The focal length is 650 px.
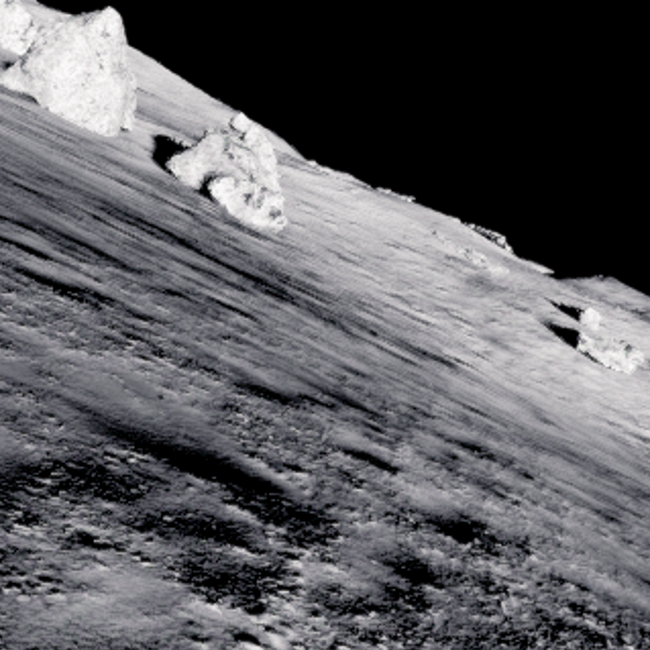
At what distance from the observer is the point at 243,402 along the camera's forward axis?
5.41 metres

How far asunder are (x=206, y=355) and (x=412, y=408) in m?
4.21

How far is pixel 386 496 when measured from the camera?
493 cm

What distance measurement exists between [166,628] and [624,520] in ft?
30.0

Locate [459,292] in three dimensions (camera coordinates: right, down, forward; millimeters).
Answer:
(7176, -1558, 36437)

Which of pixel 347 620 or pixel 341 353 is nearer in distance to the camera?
pixel 347 620

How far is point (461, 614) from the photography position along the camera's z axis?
11.5 ft

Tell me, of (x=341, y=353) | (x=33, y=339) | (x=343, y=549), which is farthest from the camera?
(x=341, y=353)

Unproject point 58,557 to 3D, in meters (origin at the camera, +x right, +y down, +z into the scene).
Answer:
(-0.94, 0.82, 2.15)

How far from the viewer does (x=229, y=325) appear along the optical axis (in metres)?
8.50

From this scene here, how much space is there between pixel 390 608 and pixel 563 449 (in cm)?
1263

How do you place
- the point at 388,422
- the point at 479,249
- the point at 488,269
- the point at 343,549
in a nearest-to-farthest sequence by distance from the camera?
the point at 343,549 < the point at 388,422 < the point at 488,269 < the point at 479,249

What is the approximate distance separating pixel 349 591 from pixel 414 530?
1.52 metres

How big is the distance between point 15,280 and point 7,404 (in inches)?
101

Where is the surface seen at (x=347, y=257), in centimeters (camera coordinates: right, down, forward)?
(94, -296, 3114)

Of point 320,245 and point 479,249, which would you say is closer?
point 320,245

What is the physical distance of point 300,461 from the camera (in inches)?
183

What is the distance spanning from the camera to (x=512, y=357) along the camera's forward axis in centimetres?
3055

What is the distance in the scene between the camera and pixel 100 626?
193 cm

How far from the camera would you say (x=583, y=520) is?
805 cm

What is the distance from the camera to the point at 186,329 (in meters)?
6.97

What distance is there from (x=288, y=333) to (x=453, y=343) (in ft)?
55.9

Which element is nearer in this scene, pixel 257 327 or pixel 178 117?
pixel 257 327
